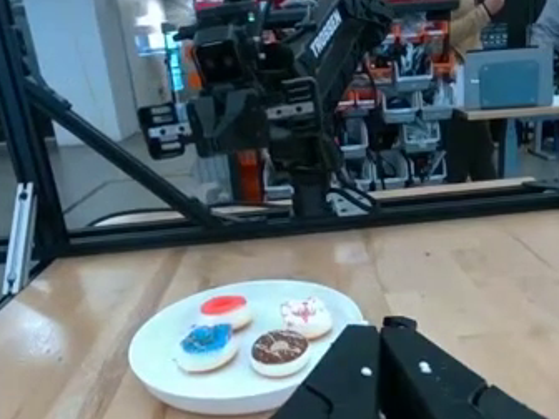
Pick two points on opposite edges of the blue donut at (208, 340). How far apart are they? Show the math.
Actual size ≈ 4.1 cm
Opposite edges: (182, 341), (230, 337)
Apparent size = √((230 − 182)² + (341 − 337)²) = 48 px
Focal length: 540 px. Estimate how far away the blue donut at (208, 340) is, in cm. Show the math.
Distance = focal length × actual size ÷ apparent size = 540 × 4.1 ÷ 48 = 46.1 cm
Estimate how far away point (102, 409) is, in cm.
40.6
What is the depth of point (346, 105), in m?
2.313
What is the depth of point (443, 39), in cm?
226.3
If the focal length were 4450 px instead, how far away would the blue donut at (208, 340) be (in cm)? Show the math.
Distance = focal length × actual size ÷ apparent size = 4450 × 4.1 ÷ 48 = 380.1 cm
